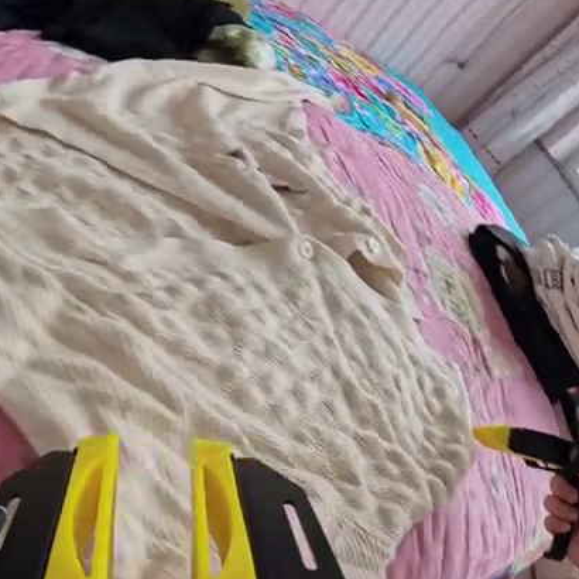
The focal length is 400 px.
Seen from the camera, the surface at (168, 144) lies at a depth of 0.44 m.
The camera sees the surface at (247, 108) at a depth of 0.62 m.
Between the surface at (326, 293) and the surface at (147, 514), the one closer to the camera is the surface at (147, 514).
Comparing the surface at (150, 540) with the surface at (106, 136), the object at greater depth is the surface at (106, 136).
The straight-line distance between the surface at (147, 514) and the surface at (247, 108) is 0.59 m.
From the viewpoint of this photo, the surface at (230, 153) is 0.44 m away.
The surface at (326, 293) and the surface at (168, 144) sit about 0.24 m from each other.
